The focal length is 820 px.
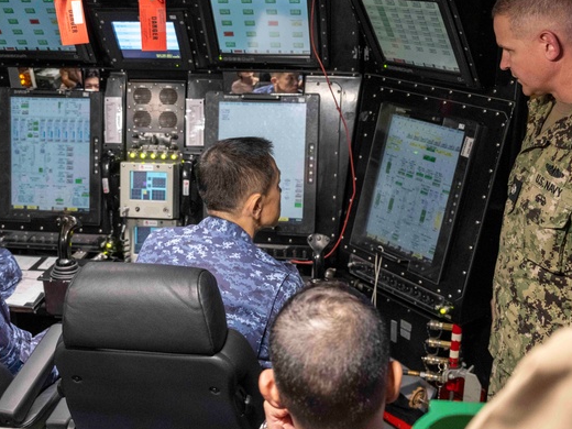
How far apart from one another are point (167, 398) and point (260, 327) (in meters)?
0.43

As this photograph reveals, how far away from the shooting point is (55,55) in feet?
12.5

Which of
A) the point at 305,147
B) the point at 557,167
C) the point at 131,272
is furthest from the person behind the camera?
the point at 305,147

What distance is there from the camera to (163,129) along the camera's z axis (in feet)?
12.4

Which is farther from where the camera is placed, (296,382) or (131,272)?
(131,272)

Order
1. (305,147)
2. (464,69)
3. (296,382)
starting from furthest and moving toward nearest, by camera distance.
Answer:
(305,147), (464,69), (296,382)

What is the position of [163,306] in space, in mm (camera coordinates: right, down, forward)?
(-275, 206, 1831)

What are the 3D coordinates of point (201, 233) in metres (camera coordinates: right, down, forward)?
(-0.26, 0.06, 2.54)

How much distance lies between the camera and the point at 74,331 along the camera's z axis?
1.91m

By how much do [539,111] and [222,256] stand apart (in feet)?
3.68

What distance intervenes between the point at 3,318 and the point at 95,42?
159cm

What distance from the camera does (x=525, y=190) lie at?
256cm

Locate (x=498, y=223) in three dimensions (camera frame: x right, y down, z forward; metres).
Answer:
(0.78, 0.03, 3.01)

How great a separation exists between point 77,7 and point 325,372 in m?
2.58

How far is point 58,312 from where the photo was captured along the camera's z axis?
325 centimetres

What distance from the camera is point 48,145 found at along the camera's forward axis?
384 centimetres

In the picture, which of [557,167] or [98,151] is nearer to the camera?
[557,167]

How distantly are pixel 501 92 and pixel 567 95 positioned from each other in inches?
20.2

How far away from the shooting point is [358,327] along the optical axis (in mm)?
1430

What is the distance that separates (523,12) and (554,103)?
0.35 m

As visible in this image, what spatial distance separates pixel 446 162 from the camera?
3104mm

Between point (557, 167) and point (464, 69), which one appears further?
point (464, 69)

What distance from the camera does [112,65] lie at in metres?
3.81
